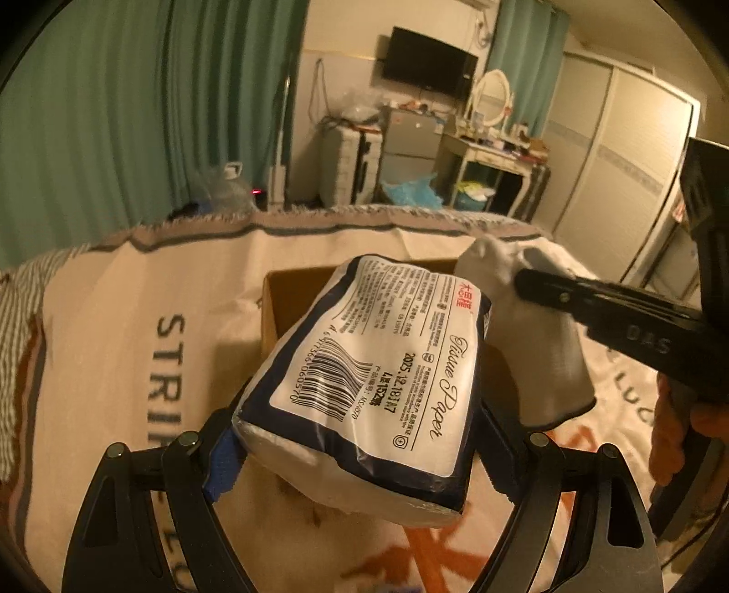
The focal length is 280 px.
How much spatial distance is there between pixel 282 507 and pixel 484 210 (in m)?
2.513

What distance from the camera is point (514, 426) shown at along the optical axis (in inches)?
2.81

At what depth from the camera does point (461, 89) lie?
1.560m

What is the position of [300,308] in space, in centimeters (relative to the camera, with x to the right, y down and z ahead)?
(-6.0, 0.1, 27.6)

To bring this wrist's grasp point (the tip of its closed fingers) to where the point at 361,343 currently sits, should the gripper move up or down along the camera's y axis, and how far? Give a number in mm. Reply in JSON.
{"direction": "up", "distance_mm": 23}

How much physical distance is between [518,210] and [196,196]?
2.618 m

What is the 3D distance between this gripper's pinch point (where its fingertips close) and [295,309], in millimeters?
163

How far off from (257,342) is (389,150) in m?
1.605

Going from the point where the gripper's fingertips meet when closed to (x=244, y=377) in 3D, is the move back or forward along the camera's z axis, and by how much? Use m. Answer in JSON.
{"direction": "forward", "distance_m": 0.140}

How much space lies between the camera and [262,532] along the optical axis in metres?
0.180

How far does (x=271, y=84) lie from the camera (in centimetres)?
135.5

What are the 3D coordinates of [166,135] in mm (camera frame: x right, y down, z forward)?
(-1278, -1121, 1244)

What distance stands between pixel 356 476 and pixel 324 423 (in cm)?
1.8

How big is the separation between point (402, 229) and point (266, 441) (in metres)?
0.460

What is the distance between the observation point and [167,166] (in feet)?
4.600

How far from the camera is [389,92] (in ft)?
5.049

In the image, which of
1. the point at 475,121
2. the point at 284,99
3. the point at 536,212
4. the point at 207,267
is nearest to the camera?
the point at 207,267

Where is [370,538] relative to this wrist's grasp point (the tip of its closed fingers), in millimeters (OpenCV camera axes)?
(8, 174, 61)

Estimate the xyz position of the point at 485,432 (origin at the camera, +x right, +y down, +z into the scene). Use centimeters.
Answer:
(3.9, 4.0, 7.7)

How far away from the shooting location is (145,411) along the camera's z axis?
21.9 centimetres

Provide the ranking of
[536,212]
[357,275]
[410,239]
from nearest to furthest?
[357,275] < [410,239] < [536,212]

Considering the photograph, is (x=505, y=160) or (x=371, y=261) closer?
(x=371, y=261)

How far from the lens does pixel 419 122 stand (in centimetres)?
144.6

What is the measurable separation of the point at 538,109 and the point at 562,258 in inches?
94.20

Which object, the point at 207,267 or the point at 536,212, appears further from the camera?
the point at 536,212

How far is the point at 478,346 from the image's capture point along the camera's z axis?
96 millimetres

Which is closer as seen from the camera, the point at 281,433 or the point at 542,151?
the point at 281,433
